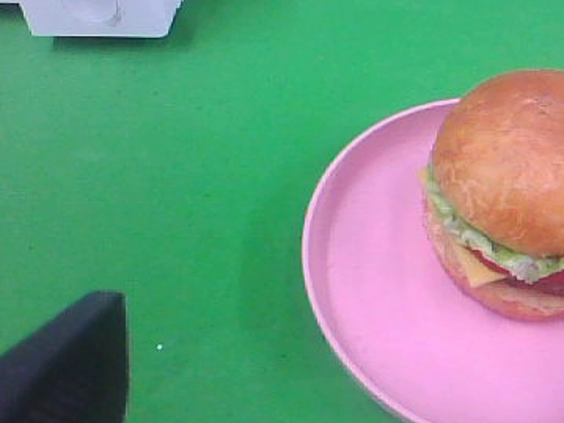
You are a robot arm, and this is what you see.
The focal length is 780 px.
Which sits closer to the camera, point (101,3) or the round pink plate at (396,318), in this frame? The round pink plate at (396,318).
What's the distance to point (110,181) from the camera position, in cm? 47.0cm.
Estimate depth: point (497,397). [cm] 35.5cm.
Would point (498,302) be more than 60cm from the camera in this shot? No.
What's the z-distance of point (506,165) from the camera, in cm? 32.0cm.
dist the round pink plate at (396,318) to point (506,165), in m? 0.103m.
